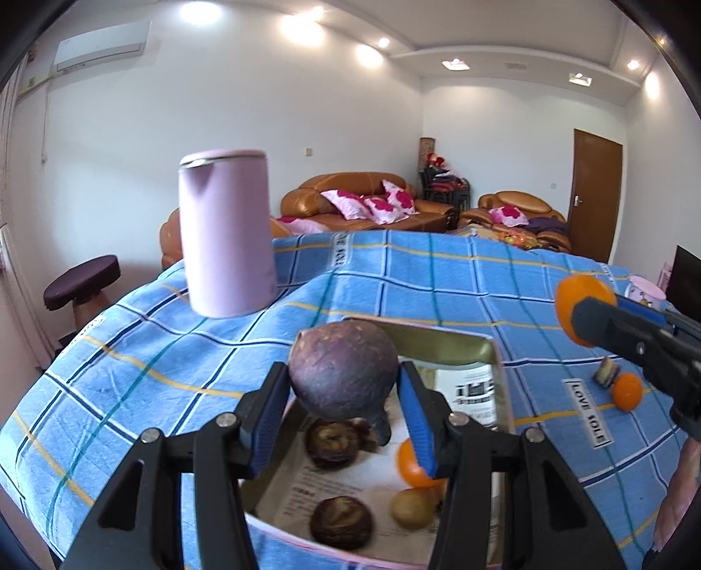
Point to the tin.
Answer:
(443, 340)

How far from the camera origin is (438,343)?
0.239 meters

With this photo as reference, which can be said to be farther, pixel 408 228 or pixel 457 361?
pixel 408 228

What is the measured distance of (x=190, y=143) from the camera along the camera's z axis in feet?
5.266

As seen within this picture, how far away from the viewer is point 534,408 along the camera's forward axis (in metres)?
0.189

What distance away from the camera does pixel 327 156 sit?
2.654 meters

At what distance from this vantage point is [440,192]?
3.555 meters

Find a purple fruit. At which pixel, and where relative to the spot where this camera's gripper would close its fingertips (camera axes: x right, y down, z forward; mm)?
[344, 375], offset (1, -6, -31)

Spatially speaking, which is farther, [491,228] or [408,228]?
[491,228]

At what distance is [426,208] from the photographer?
3214 millimetres

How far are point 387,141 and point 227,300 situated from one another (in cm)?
378.4

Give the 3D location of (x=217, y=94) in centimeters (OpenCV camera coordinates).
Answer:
(-104.6, -171.0, 156.0)

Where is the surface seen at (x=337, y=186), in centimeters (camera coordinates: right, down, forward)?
(-5.1, -115.2, 255.3)

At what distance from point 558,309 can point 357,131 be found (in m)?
3.429

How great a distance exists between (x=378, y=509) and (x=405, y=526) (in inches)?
0.93

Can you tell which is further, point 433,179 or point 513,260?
point 433,179

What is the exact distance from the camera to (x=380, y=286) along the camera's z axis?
38.1 centimetres

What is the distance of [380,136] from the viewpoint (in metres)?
3.143

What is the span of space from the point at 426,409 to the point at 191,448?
7.7cm
